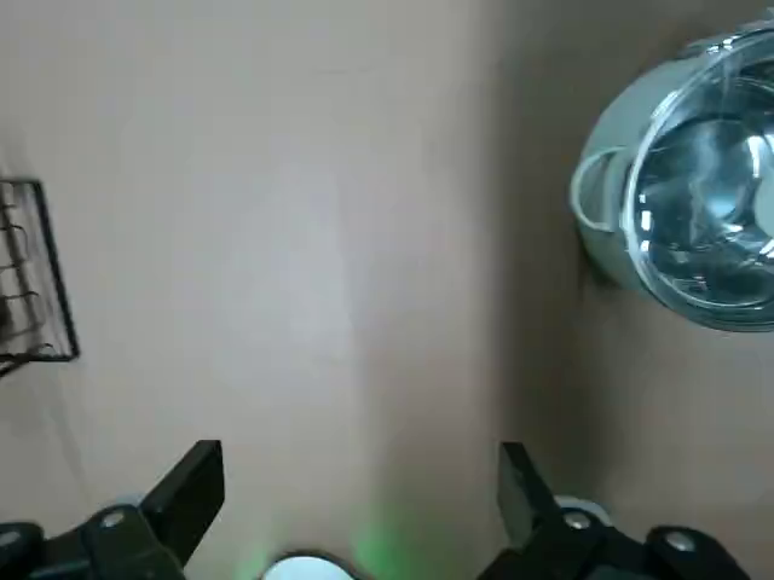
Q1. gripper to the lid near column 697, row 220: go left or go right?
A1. right

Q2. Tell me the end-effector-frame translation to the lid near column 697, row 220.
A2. right: 11.9 inches / up: 3.4 inches / forward: 12.3 inches

